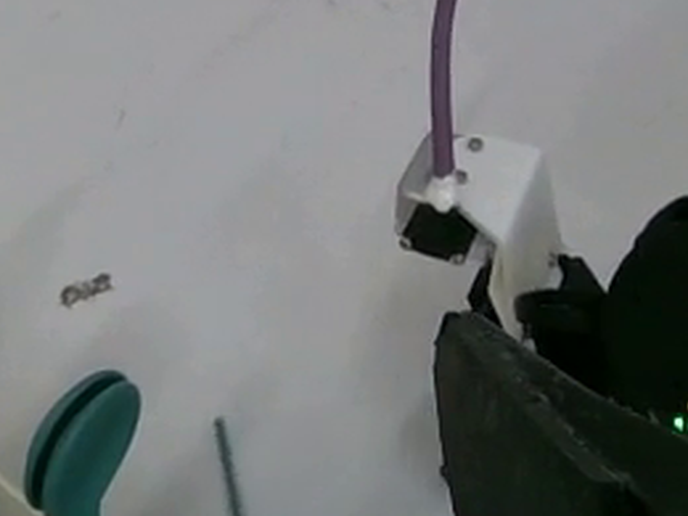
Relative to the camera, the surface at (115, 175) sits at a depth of 580 millimeters.
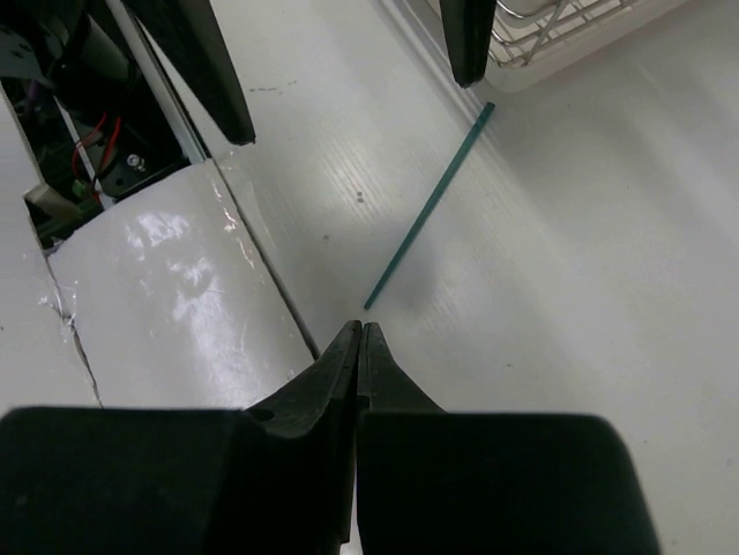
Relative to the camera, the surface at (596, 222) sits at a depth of 333 millimeters.
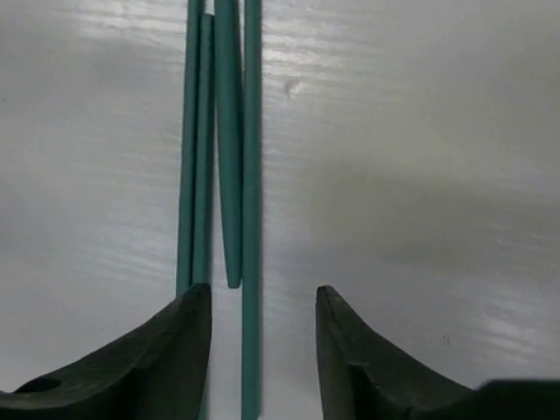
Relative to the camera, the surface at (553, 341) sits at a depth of 176 millimeters.
